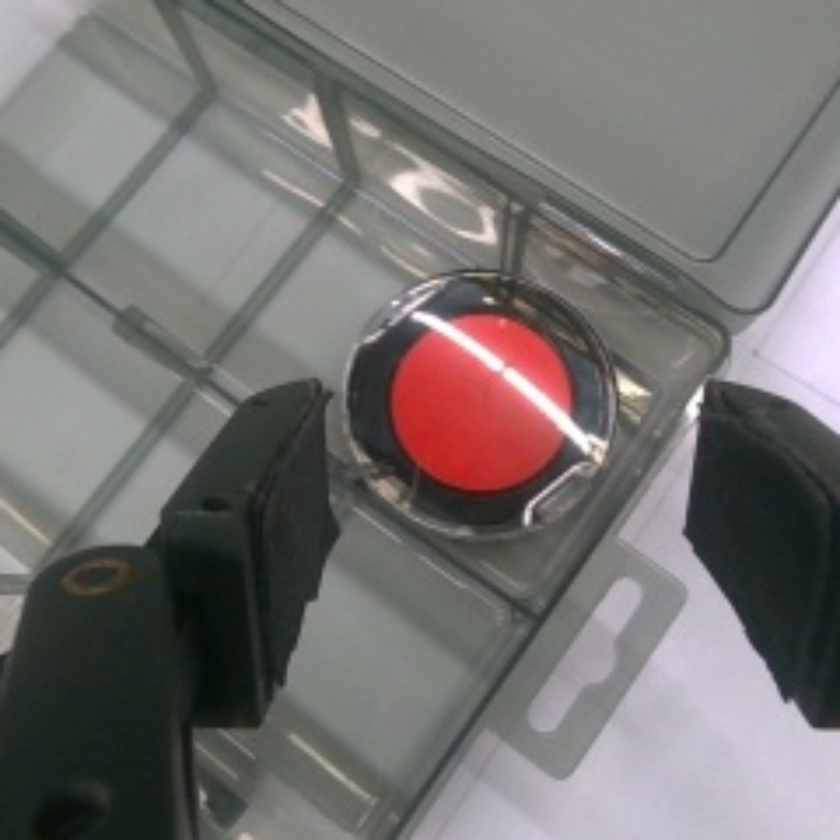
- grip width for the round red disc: 3.9 centimeters
